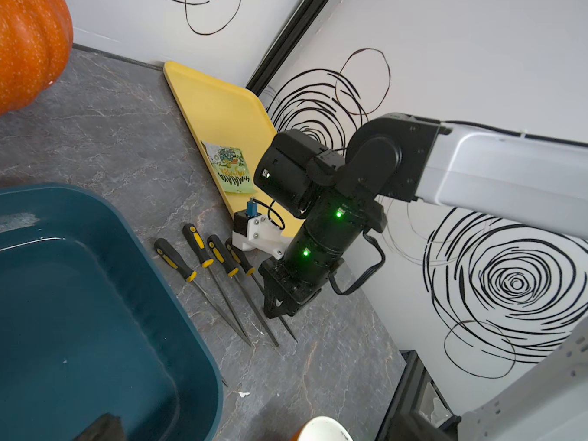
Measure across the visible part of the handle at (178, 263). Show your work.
Physical span ≈ 6.3 cm
Opposite edges: (156, 240), (193, 279)
Span in the image = sqrt((193 - 156)^2 + (279 - 240)^2) = 54 px
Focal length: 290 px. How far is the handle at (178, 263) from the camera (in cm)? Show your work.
Depth = focal length * physical span / span in the image = 290 * 6.3 / 54 = 33.8 cm
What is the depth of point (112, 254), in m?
0.293
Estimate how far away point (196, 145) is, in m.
0.507
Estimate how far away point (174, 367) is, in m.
0.296
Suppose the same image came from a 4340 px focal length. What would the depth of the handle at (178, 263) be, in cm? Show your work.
Depth = focal length * physical span / span in the image = 4340 * 6.3 / 54 = 506.3 cm
